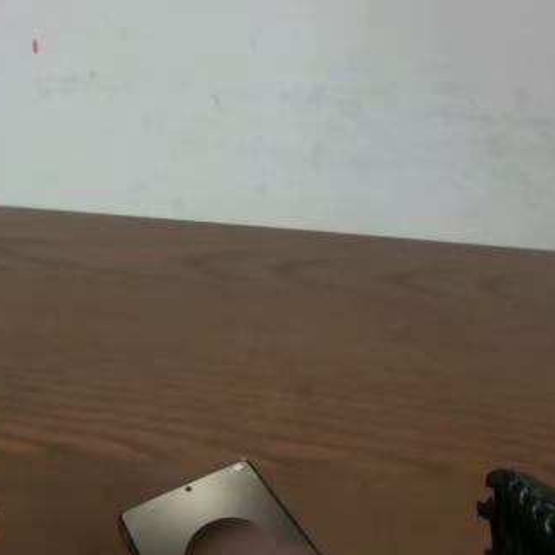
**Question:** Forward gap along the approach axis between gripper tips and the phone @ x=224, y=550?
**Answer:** 11.8 cm

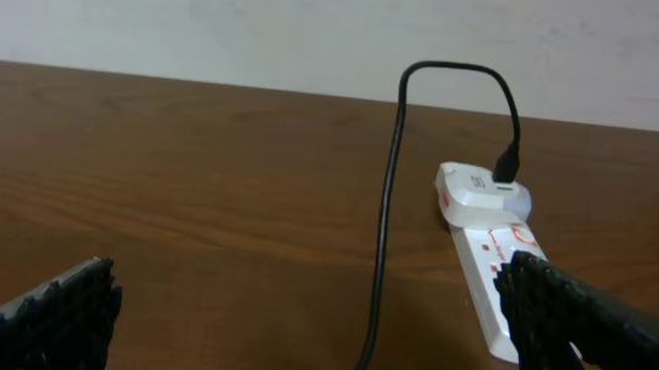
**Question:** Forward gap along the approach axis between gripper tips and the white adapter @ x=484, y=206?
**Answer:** 20.0 cm

